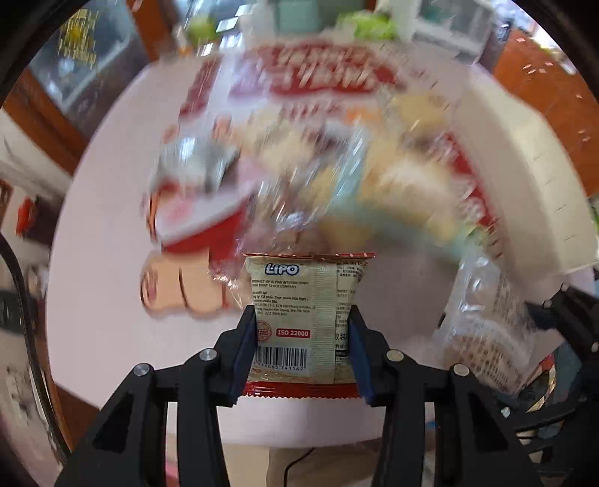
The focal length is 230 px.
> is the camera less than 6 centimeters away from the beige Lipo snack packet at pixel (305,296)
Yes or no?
No
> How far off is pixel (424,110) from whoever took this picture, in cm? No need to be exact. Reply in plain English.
The camera sees pixel (424,110) at a depth of 21 centimeters.
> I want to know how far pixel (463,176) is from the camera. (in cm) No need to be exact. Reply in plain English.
The range from the camera to pixel (463,176) is 24 centimeters.
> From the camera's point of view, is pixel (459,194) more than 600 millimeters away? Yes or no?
No
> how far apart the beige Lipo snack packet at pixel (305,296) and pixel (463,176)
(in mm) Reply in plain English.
distance from the beige Lipo snack packet at pixel (305,296) to pixel (463,176) is roughly 278 millimeters
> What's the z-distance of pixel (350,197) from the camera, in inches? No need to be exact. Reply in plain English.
The camera sees pixel (350,197) at a depth of 7 inches.
